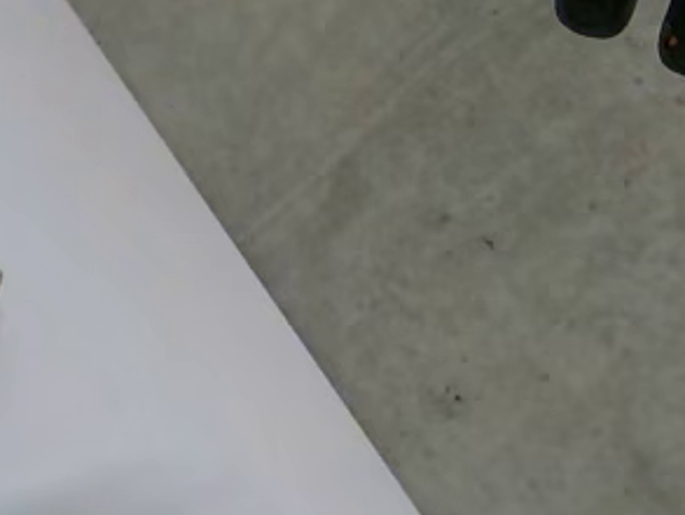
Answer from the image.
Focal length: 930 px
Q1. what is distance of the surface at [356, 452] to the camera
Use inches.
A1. Looks like 27.1 inches.

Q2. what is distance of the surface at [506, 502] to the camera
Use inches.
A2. Looks like 26.7 inches.

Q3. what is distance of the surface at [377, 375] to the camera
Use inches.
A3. Looks like 28.3 inches.

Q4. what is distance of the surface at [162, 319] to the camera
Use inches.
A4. Looks like 24.3 inches.

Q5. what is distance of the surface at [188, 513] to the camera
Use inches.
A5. Looks like 20.7 inches.

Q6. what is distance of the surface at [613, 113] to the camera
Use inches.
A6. Looks like 25.4 inches.

